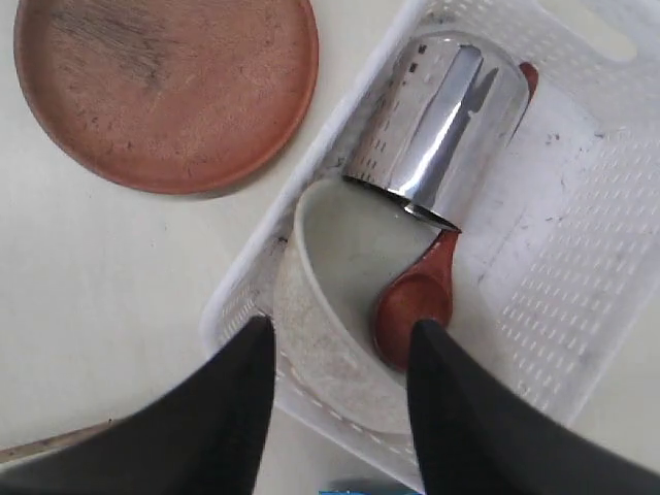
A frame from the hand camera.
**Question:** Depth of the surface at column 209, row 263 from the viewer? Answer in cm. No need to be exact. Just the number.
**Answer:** 28

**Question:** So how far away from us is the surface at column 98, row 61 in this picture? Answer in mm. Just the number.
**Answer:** 260

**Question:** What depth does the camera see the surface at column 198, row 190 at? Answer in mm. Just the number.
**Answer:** 259

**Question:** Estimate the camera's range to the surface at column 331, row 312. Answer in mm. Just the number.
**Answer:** 179

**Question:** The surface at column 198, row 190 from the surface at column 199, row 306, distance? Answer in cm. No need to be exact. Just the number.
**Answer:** 6

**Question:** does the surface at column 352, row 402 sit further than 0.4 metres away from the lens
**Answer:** nope

